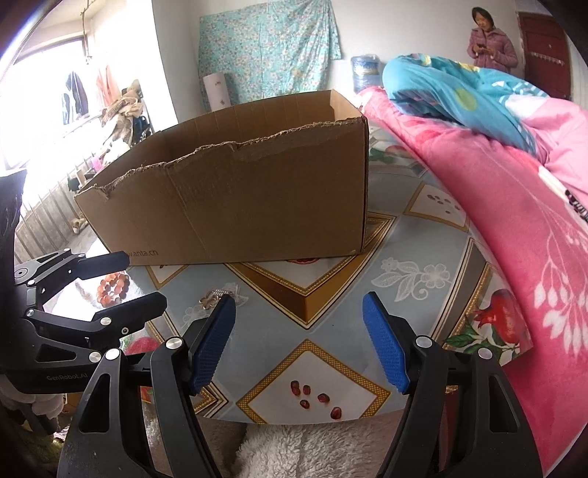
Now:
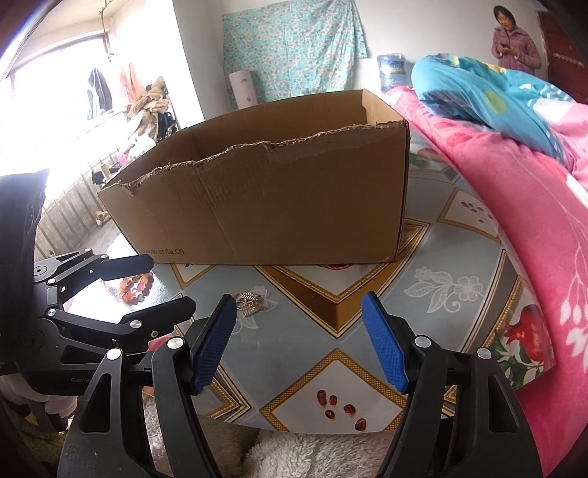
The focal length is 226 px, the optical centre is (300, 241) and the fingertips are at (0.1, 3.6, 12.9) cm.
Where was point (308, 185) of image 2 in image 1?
[272, 182]
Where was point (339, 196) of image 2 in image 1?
[301, 191]
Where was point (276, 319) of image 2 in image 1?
[247, 314]
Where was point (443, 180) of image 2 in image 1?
[410, 175]
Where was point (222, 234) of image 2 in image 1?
[193, 233]
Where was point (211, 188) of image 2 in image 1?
[182, 188]
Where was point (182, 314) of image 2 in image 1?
[153, 310]
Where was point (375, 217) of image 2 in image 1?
[337, 210]
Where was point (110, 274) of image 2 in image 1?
[88, 273]
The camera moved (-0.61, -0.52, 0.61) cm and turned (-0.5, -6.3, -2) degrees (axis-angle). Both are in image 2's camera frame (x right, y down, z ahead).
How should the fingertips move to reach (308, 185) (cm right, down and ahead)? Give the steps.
Match in image 1: (272, 182)
Lens distortion: small
Corrected for the turn = (272, 182) rotated by (0.5, 6.3, 2) degrees = (299, 180)
Shift in x = 299 - 308 = -9 px, too small to triangulate
Estimated depth: about 13.7 cm
Right of the camera = (x - centre x) * depth / focal length = (308 - 300) * 13.7 / 226 = 0.5 cm
Down from the camera = (y - centre y) * depth / focal length = (185 - 241) * 13.7 / 226 = -3.4 cm
From the fingertips = (right, down, depth) - fingertips = (0.5, -3.4, 13.7) - (0.1, 3.6, 12.9) = (0.4, -7.0, 0.8) cm
Between the fingers? no
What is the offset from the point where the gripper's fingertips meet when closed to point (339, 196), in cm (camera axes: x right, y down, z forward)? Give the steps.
Match in image 1: (301, 191)
Lens distortion: too large to triangulate
Estimated depth: about 13.9 cm
Right of the camera = (x - centre x) * depth / focal length = (339 - 300) * 13.9 / 226 = 2.4 cm
Down from the camera = (y - centre y) * depth / focal length = (196 - 241) * 13.9 / 226 = -2.8 cm
From the fingertips = (right, down, depth) - fingertips = (2.4, -2.8, 13.9) - (0.1, 3.6, 12.9) = (2.3, -6.4, 1.0) cm
Between the fingers? no
